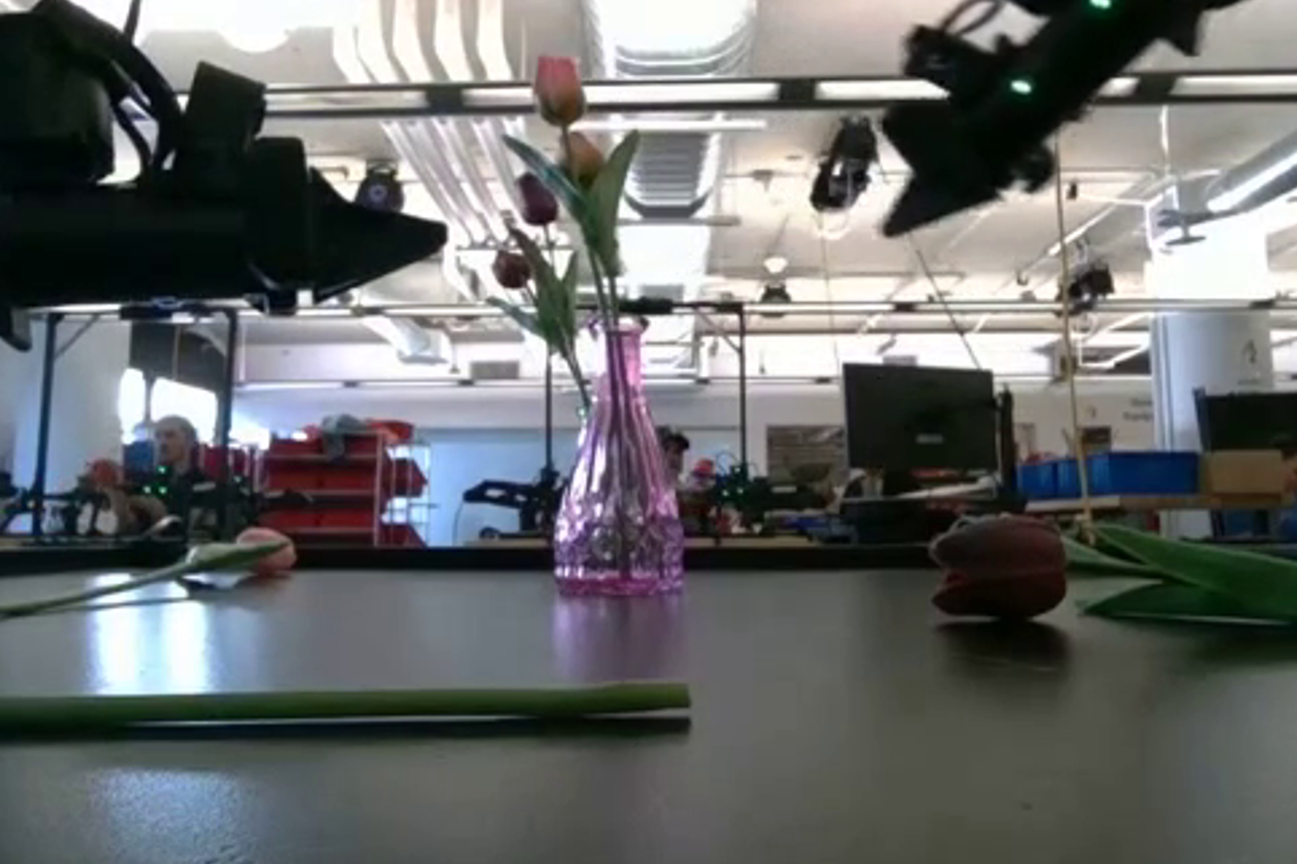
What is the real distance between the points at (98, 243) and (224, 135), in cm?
7.7
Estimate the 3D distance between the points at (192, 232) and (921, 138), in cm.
40.2
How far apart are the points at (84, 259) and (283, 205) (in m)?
0.109
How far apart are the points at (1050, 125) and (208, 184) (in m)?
0.485
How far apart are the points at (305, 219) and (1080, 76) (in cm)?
44.9
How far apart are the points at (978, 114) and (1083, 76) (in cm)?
6.1
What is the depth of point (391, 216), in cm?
45.1
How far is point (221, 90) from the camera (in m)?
0.418
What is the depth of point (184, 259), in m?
0.415
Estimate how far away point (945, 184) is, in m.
0.527
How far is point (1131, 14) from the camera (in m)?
0.494
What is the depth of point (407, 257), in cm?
45.7
